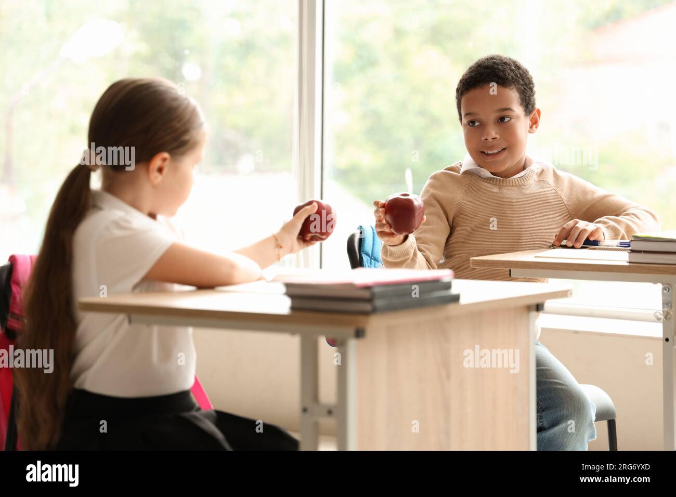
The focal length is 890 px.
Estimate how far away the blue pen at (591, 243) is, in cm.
262.3
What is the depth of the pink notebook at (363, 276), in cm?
157.4
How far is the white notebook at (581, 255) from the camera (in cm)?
245.7
